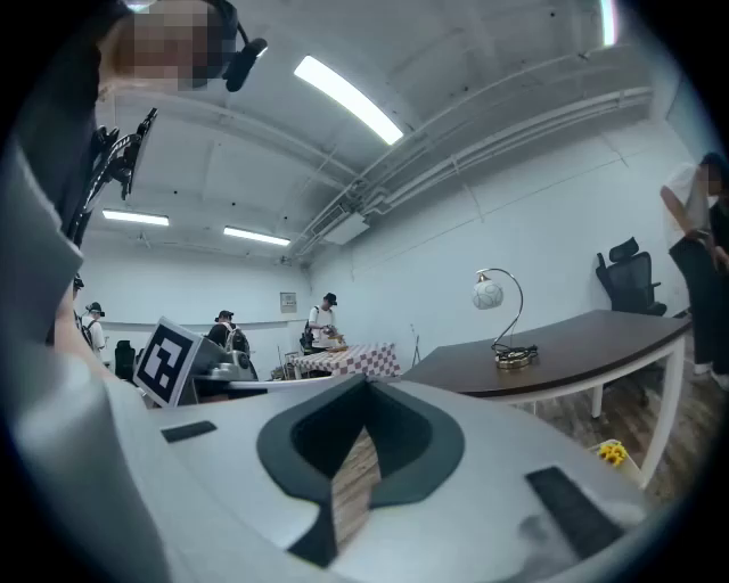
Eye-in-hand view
more remote of the spot at (460, 312) and the spot at (417, 298) = the spot at (417, 298)
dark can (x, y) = not in this picture
